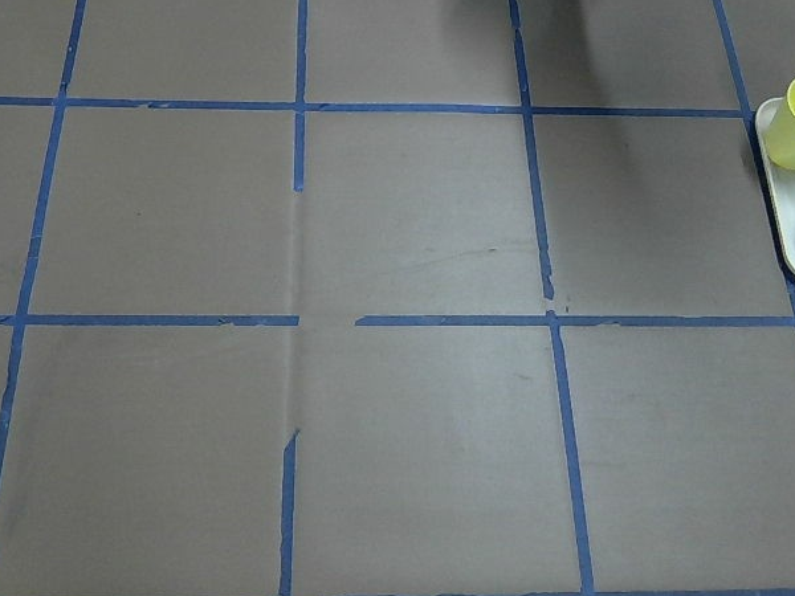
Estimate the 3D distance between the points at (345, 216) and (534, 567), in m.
0.356
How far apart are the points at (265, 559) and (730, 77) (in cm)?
69.6
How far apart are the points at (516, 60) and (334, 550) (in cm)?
54.1
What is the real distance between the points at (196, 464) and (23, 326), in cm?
20.6
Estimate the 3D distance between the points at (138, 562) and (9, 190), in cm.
37.8
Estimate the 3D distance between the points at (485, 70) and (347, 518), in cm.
48.6
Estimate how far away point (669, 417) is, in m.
0.824
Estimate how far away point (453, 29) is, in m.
1.033
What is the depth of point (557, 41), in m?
1.033
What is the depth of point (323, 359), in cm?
83.2
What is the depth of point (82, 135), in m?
0.941
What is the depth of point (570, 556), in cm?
76.3
